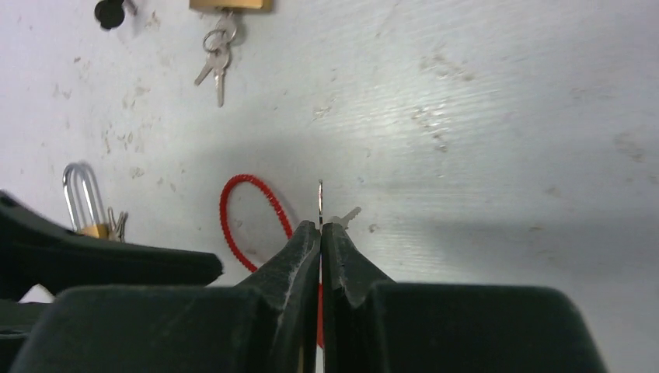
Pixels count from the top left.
Which is closer to where the photo was taken from, the surface at (x=555, y=185) or the surface at (x=401, y=195)?
A) the surface at (x=401, y=195)
B) the surface at (x=555, y=185)
-> B) the surface at (x=555, y=185)
Determine the distance from the surface at (x=555, y=185) to the surface at (x=401, y=195). A rough figure will do.
-> 3 inches
The surface at (x=250, y=169): less than 4.8 inches from camera?
A) No
B) Yes
-> A) No
Which sits further from the lens, the surface at (x=74, y=74) or the surface at (x=583, y=272)?
A) the surface at (x=74, y=74)
B) the surface at (x=583, y=272)
-> A) the surface at (x=74, y=74)
How far does the camera sit from the surface at (x=600, y=95)?
A) 1 inch
B) 3 inches
C) 2 inches
D) 6 inches
-> D) 6 inches
please estimate depth for the surface at (x=117, y=24)
A) 23 inches
B) 11 inches
-> B) 11 inches
